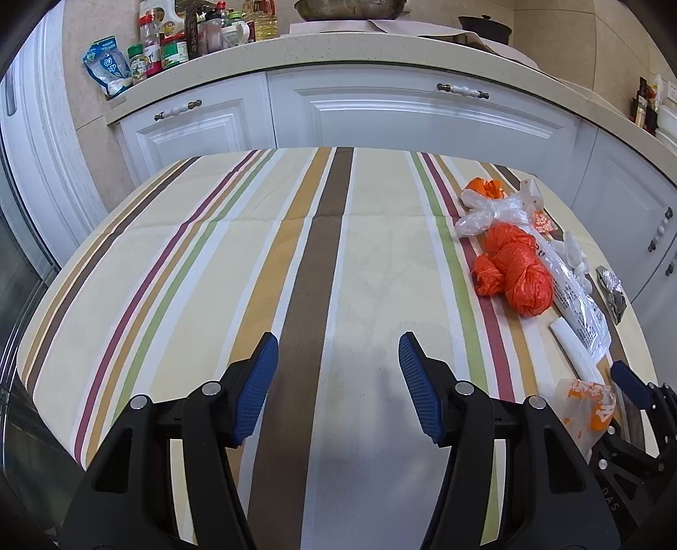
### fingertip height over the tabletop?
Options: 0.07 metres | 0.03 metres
0.03 metres

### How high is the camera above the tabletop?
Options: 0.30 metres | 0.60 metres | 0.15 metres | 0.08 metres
0.15 metres

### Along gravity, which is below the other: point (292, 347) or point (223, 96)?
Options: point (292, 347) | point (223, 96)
point (292, 347)

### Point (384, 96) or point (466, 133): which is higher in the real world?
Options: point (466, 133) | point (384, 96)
point (384, 96)

